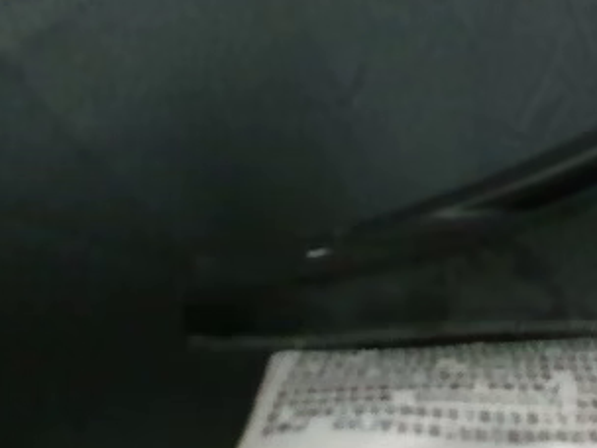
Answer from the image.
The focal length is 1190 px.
Point (423, 134) sits 52.2 cm from the camera.
Between point (399, 34) and point (379, 340), the greater distance from the camera belongs to point (399, 34).
Seen from the camera, point (18, 144) lies at a depth of 36.3 cm.
